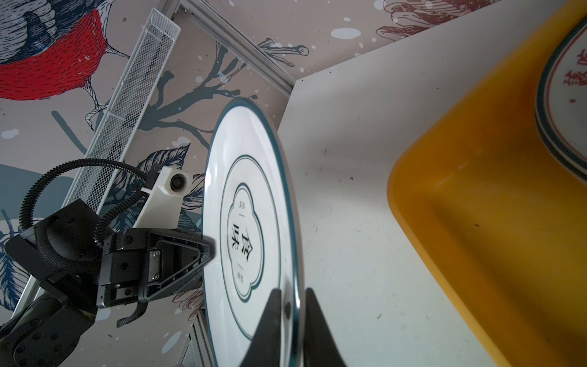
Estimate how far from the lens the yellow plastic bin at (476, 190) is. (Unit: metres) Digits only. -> 0.225
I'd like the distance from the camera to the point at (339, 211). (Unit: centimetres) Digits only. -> 35.8
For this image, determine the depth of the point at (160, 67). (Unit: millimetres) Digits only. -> 443
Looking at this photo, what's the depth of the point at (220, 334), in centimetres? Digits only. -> 17.7
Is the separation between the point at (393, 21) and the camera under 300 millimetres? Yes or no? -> No
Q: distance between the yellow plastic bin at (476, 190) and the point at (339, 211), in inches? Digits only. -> 7.2
